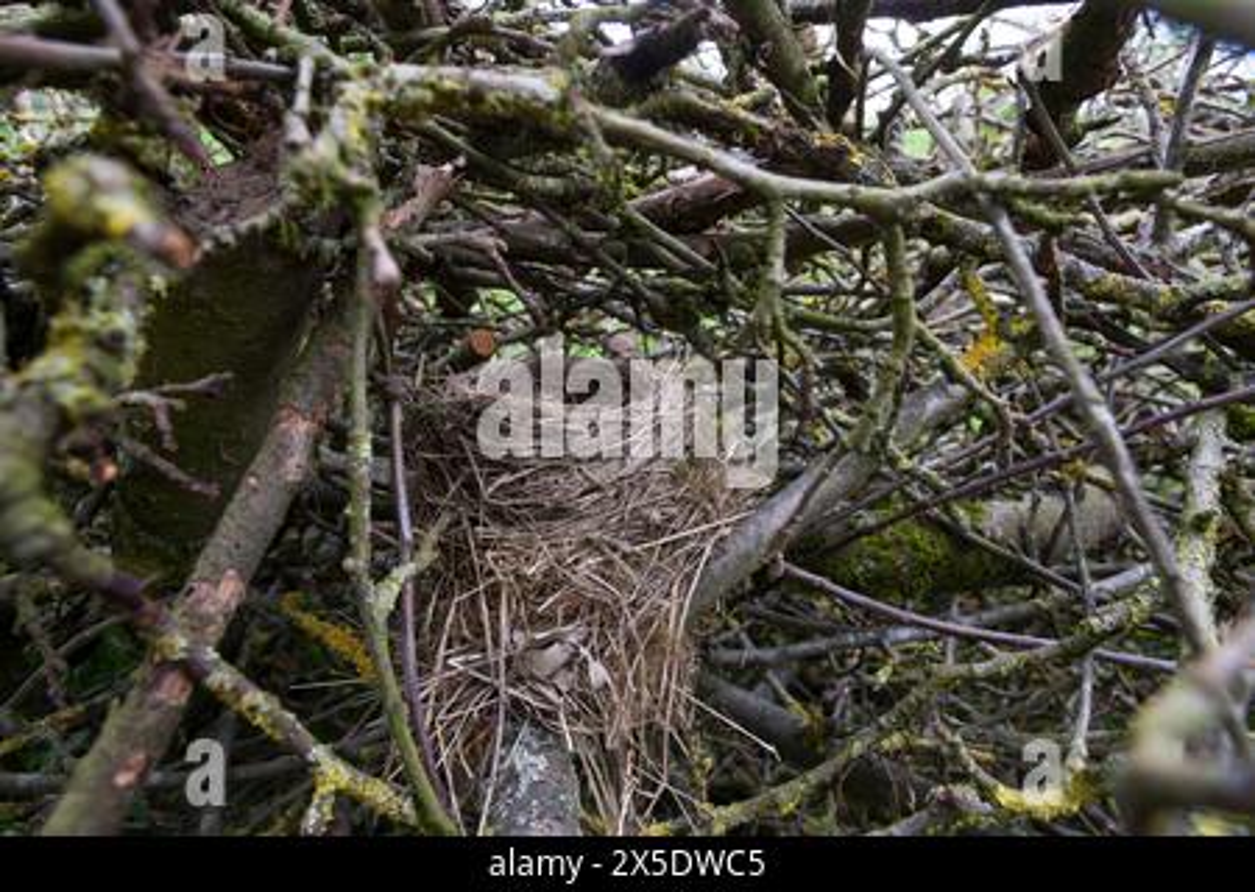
For a 20 centimeters opening, is the nest cup narrow enough? Return JSON. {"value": true}
The nest cup — real length, in cm? Roughly is fine. Return JSON. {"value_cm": 19}
what depth is the nest cup at
(Unit: cm) Roughly is fine. Return JSON. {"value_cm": 59}
